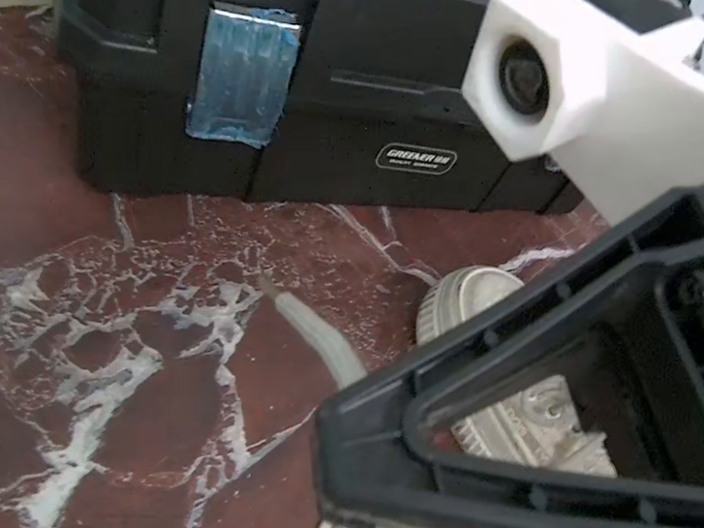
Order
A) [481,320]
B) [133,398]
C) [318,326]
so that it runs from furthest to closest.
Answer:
[318,326]
[133,398]
[481,320]

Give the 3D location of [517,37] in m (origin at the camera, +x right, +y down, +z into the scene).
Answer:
(0.043, -0.054, 0.163)

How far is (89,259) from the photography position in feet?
1.231

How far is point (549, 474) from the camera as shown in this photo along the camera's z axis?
9.6 centimetres

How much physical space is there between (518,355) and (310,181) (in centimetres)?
33.6

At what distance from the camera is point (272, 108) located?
0.357 metres

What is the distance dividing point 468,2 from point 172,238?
0.214 metres

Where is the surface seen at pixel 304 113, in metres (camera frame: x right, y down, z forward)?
(-0.025, -0.080, 0.376)

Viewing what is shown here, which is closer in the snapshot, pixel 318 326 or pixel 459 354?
pixel 459 354

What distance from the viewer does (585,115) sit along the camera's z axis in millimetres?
158

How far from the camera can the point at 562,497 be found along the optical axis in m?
0.097

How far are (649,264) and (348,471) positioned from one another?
62mm

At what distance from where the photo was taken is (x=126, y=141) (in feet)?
1.212

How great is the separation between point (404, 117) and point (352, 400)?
1.022 ft

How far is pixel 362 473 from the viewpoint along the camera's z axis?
0.319ft

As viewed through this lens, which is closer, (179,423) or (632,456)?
(632,456)

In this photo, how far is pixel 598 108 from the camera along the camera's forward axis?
6.19 inches

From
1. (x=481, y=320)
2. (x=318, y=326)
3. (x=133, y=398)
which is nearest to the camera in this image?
(x=481, y=320)

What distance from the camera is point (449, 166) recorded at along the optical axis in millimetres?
456

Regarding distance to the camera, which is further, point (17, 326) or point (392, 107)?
point (392, 107)

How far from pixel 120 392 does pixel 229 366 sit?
56mm

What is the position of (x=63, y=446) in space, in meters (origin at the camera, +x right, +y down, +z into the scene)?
(-0.130, 0.078, 0.312)

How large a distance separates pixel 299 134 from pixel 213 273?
0.093m
